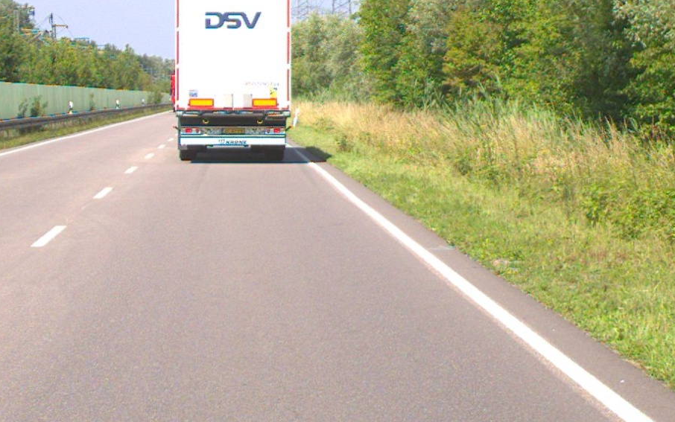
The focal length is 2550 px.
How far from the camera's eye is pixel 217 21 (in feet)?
182

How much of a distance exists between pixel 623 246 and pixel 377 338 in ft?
30.6

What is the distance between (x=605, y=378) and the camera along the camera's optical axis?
14.0 m

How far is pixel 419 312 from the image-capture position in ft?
59.6

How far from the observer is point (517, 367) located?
47.6 feet

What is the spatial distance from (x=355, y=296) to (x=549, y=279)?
2.49 meters

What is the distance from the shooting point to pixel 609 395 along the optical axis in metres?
13.2

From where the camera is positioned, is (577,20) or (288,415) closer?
(288,415)

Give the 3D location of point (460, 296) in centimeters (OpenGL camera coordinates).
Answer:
(93, -64, -1940)

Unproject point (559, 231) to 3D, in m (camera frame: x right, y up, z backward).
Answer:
(2.46, -0.22, -28.42)

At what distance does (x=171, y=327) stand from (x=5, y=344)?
1.44 m

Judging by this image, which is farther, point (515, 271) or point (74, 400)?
point (515, 271)

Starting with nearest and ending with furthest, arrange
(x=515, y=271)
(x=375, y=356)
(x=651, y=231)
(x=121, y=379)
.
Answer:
(x=121, y=379) < (x=375, y=356) < (x=515, y=271) < (x=651, y=231)

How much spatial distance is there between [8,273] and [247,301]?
330 cm

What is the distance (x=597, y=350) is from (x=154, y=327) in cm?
310

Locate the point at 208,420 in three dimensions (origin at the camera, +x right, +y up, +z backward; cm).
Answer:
(-60, -97, -1195)

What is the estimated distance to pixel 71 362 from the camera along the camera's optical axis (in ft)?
47.9

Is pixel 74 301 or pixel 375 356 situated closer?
pixel 375 356

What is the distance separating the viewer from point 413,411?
1268 centimetres

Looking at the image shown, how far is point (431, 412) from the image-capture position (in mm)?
12471

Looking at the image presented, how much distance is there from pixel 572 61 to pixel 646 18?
5.63 m

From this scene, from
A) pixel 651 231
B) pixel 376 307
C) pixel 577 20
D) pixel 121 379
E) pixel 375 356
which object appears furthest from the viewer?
pixel 577 20

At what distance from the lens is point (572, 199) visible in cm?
3335
